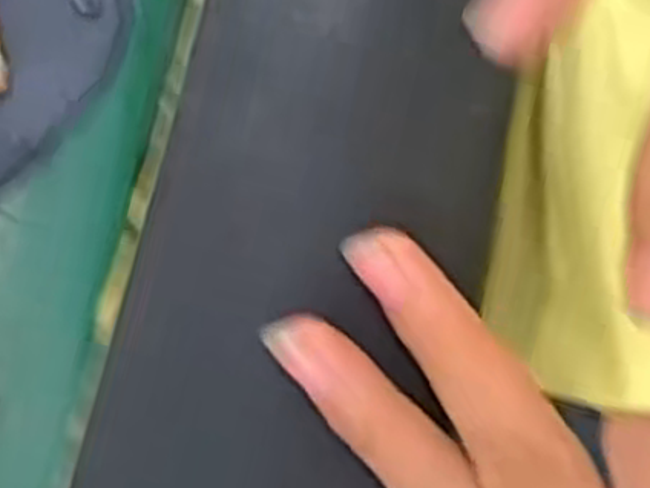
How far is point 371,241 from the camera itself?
23.7cm

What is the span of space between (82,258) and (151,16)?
5.7 centimetres

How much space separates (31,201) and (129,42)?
0.137 feet

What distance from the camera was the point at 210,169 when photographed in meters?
0.24

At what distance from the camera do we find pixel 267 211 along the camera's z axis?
243mm

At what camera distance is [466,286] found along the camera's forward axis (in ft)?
0.80

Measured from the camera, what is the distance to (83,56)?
0.796 feet

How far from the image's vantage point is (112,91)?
243 mm

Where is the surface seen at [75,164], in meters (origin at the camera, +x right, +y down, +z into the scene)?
(-0.055, -0.017, 0.241)

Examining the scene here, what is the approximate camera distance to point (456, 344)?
231mm

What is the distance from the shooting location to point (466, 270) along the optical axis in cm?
24.4

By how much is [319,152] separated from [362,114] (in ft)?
0.04

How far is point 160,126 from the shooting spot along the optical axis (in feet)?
0.79

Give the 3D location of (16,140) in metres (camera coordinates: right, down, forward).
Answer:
(-0.068, -0.023, 0.239)

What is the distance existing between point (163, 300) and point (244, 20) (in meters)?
0.07

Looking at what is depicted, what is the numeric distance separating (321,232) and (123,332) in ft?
0.16

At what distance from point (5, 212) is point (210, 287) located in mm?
48

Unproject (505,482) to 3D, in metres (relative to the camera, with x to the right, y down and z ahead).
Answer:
(0.034, 0.046, 0.223)
